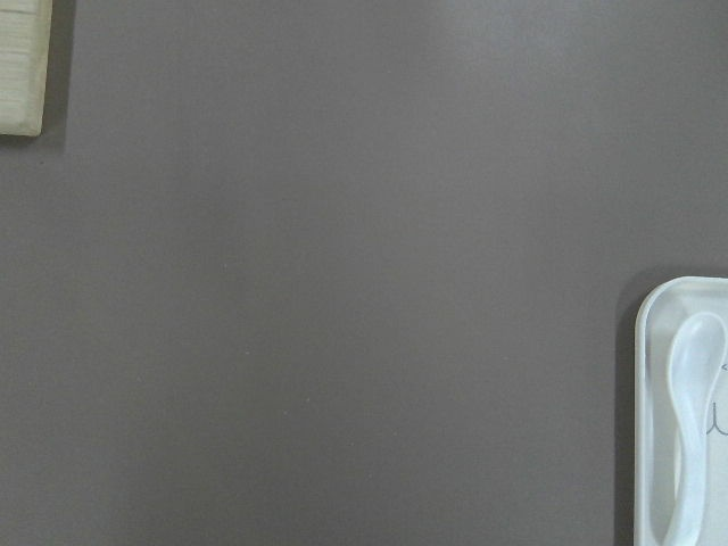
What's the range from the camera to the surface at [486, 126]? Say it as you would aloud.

Thirty-three centimetres

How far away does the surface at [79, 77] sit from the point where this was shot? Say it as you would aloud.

Thirty-one centimetres

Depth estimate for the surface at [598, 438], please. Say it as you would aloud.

Thirty-three centimetres

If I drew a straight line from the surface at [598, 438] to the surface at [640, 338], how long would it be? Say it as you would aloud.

Seven centimetres

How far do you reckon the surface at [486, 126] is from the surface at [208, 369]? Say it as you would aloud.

Twenty-two centimetres

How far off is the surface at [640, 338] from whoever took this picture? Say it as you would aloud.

Thirty-three centimetres

